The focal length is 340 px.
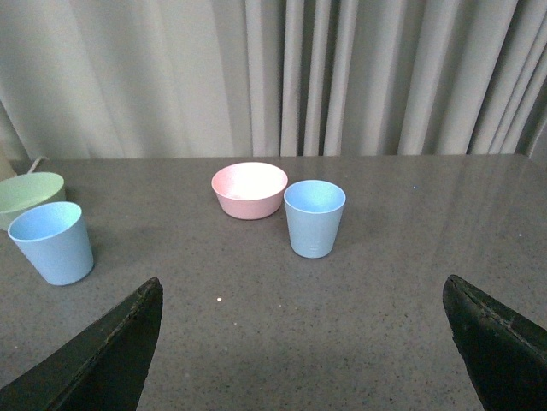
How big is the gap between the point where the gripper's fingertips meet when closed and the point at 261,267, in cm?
34.2

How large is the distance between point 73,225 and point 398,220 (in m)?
0.440

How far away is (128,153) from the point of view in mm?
719

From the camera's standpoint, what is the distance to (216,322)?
367mm

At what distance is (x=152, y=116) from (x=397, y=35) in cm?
48.1

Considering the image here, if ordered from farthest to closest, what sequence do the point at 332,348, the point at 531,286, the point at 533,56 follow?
1. the point at 533,56
2. the point at 531,286
3. the point at 332,348

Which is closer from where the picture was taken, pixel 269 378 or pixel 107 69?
pixel 269 378

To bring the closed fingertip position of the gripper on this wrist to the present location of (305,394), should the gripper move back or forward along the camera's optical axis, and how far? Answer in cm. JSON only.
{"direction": "forward", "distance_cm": 20.2}

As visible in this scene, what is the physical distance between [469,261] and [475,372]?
1.349 feet

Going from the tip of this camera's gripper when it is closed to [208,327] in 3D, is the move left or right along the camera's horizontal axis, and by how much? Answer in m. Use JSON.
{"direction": "left", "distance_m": 0.078}

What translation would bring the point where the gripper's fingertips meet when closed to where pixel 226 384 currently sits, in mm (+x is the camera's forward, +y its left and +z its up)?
(211, 51, -138)

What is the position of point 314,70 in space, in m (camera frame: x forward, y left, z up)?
(0.608, -0.074, 0.248)

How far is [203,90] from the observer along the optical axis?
25.03 inches

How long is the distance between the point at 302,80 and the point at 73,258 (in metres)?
0.474

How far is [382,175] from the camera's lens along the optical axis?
64.4cm

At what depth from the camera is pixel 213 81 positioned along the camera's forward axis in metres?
0.626

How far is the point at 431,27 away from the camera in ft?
1.907

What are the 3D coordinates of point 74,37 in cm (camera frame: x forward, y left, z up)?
(58.6, 34.6, 29.9)

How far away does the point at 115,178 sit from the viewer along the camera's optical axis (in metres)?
0.644

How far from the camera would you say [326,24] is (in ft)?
1.848

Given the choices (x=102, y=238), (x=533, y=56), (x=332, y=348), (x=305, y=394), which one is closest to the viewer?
(x=305, y=394)

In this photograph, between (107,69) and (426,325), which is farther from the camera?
(107,69)

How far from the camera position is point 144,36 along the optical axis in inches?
23.28

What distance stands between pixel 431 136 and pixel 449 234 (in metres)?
0.298

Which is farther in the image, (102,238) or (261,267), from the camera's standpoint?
(102,238)

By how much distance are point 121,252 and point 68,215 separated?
82 millimetres

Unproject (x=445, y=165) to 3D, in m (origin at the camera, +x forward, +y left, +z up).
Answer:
(0.676, -0.343, 0.088)
